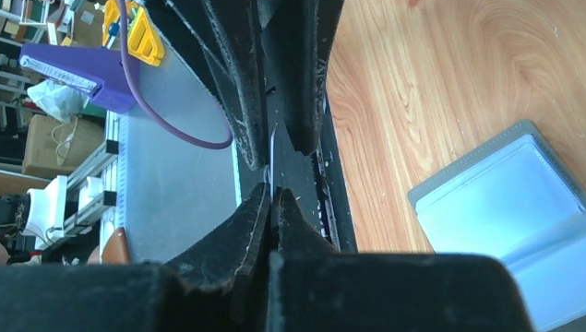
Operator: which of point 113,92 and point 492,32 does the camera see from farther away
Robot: Point 113,92.
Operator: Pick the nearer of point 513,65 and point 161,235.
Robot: Point 513,65.
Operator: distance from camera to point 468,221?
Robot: 28 centimetres.
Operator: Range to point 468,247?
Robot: 27 centimetres.
